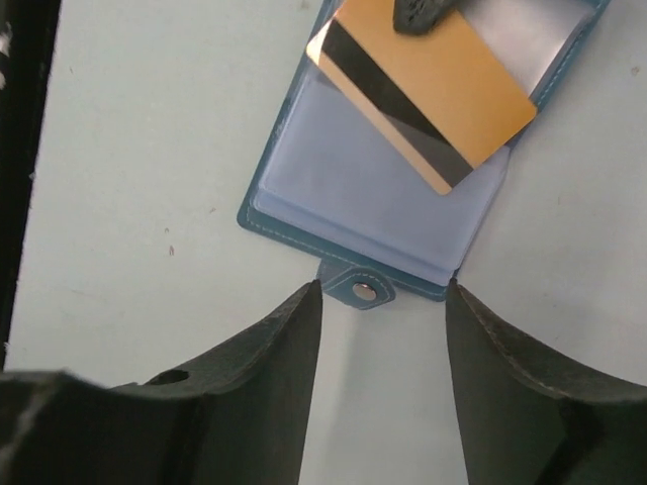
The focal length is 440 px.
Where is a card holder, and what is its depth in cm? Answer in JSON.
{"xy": [340, 199], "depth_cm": 18.7}
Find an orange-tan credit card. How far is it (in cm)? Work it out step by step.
Pixel: (429, 85)
Edge pixels: (372, 123), (471, 29)
Apparent span = sqrt((471 - 372)^2 + (123 - 29)^2) = 137 px
Real span ≈ 5.3 cm
Distance from the camera = focal length * real span / apparent span = 440 * 5.3 / 137 = 17.0 cm
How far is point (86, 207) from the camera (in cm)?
17.8
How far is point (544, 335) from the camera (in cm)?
23.1
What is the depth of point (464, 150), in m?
0.188
